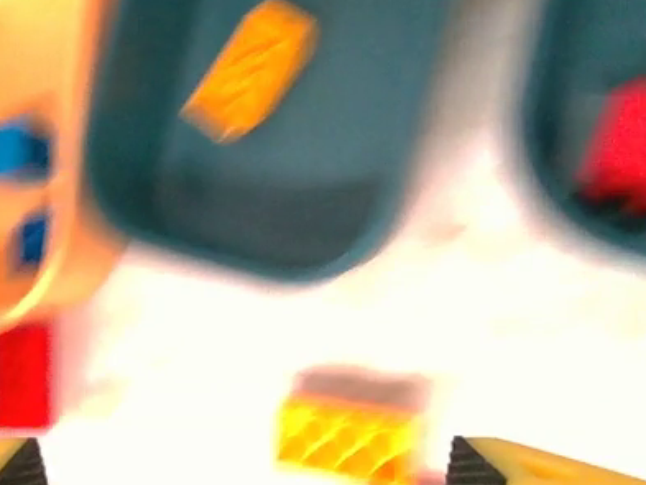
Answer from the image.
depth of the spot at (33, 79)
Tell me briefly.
Looks like 40.4 cm.

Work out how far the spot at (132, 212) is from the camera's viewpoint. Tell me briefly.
That's 33.4 cm.

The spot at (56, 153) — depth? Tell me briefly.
Estimated at 38.9 cm.

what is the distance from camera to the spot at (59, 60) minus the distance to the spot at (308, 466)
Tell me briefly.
I'd say 9.9 cm.

